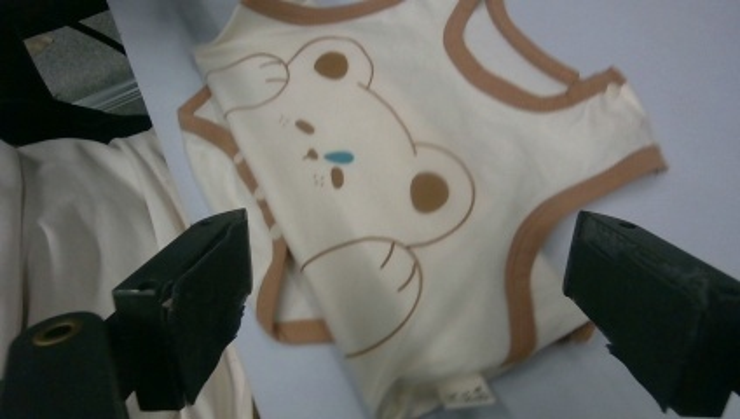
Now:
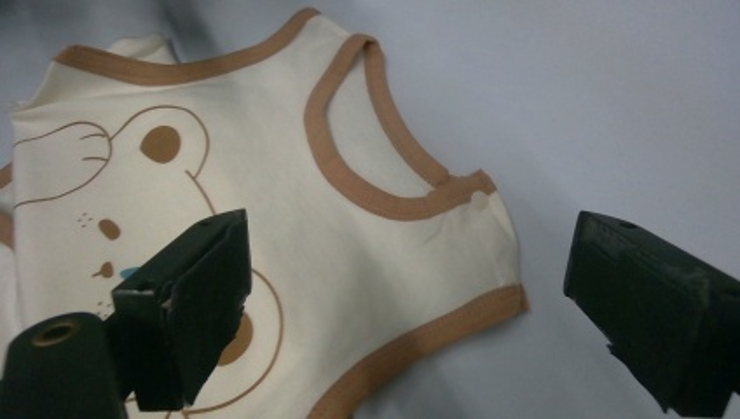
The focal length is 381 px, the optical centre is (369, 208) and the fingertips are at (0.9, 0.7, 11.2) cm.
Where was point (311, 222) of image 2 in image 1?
[471, 116]
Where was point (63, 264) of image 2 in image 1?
[279, 150]
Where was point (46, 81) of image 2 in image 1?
[231, 21]
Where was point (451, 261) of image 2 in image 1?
[598, 135]
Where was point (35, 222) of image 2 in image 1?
[246, 122]
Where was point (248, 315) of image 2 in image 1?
[442, 178]
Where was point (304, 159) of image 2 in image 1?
[452, 73]
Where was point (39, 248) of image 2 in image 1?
[256, 140]
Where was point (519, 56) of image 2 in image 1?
out of view
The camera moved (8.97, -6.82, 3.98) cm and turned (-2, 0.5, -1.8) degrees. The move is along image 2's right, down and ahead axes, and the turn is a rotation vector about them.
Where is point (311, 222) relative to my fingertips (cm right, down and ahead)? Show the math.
Same point in image 1: (471, 116)
Lens distortion: small
Corrected for the turn = (471, 116) rotated by (2, -0.5, 1.8) degrees = (471, 105)
Disparity in x = 471 − 311 = 160 px
Pixels from centre = 471 − 369 = 102 px
Depth = (focal length × move right − pixels from centre × move ahead) / disparity = (381 × 8.97 − 102 × 3.98) / 160 = (3417.57 − 405.96) / 160 = 3011.61 / 160 = 18.8 cm
Right of the camera = (x − centre x) × depth / focal length = (311 − 369) × 18.8 / 381 = -2.9 cm
Down from the camera = (y − centre y) × depth / focal length = (222 − 208) × 18.8 / 381 = 0.7 cm
From the fingertips = (right, down, depth) − fingertips = (-2.9, 0.7, 18.8) − (0.9, 0.7, 11.2) = (-3.8, 0.0, 7.6) cm
Between the fingers? no
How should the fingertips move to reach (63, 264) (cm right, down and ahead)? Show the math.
Same point in image 1: (279, 150)
Lens distortion: small
Corrected for the turn = (279, 150) rotated by (2, -0.5, 1.8) degrees = (277, 133)
Disparity in x = 277 − 63 = 214 px
Pixels from centre = 277 − 369 = -92 px
Depth = (focal length × move right − pixels from centre × move ahead) / disparity = (381 × 8.97 − (-92) × 3.98) / 214 = (3417.57 − (-366.16)) / 214 = 3783.73 / 214 = 17.7 cm
Right of the camera ≈ -14.4 cm
Down from the camera ≈ 2.6 cm
From the fingertips = (right, down, depth) − fingertips = (-14.4, 2.6, 17.7) − (0.9, 0.7, 11.2) = (-15.3, 1.9, 6.5) cm
Between the fingers? no
